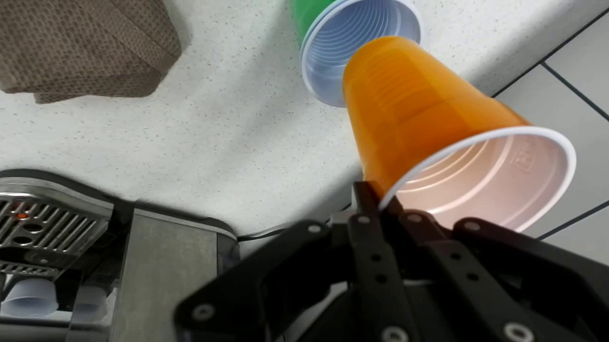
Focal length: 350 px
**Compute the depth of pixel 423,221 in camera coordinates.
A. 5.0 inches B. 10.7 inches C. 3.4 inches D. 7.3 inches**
A. 5.0 inches

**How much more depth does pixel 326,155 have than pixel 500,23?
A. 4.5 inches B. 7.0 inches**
A. 4.5 inches

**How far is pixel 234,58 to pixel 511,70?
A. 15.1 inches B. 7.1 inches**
A. 15.1 inches

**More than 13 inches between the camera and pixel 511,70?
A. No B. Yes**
B. Yes

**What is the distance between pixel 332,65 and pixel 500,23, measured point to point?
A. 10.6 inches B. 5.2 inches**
A. 10.6 inches

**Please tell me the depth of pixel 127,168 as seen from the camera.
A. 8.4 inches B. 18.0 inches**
B. 18.0 inches

